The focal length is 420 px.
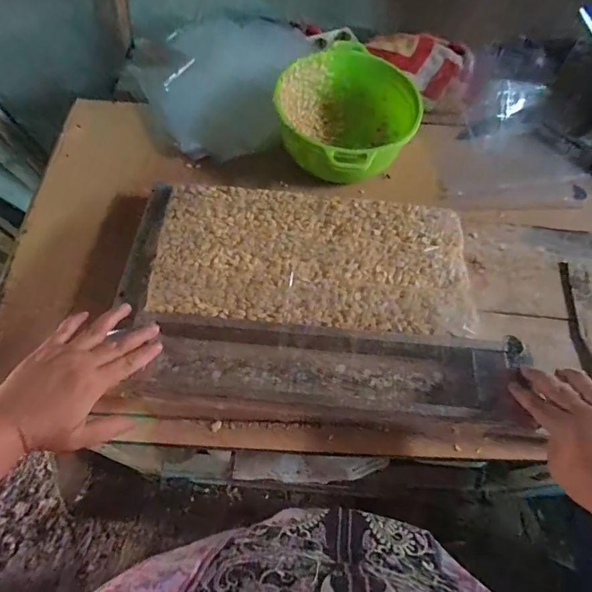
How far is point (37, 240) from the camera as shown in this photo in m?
0.59

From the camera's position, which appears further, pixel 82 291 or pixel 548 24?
pixel 548 24

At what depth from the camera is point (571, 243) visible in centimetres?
57.9

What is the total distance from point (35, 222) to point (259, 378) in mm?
405

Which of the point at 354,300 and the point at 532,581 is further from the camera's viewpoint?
the point at 532,581

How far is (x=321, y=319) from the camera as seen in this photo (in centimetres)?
46.7

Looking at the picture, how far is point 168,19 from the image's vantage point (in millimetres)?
768

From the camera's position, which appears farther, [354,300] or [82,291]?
[82,291]

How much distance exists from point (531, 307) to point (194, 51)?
73.7 cm

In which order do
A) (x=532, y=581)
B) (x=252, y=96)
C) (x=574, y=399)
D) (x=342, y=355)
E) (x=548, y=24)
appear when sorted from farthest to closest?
(x=532, y=581) → (x=548, y=24) → (x=252, y=96) → (x=342, y=355) → (x=574, y=399)

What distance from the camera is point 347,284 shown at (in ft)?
1.61

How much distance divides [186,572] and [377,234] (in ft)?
1.36

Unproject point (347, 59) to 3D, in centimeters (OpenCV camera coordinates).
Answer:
(8.1, -36.8, 65.9)

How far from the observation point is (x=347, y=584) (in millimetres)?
205

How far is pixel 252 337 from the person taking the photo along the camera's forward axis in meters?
0.46

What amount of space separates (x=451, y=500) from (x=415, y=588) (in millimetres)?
1013

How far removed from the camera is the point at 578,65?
0.78 meters

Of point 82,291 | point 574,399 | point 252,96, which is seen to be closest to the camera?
point 574,399

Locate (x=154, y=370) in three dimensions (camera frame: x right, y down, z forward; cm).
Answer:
(-15.4, 8.0, 45.9)

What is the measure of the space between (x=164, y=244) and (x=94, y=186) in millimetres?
255

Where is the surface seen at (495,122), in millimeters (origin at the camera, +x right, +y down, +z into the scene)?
(329, -286, 699)

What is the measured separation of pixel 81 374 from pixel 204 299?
142 mm

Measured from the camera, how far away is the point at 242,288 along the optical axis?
47.9 cm
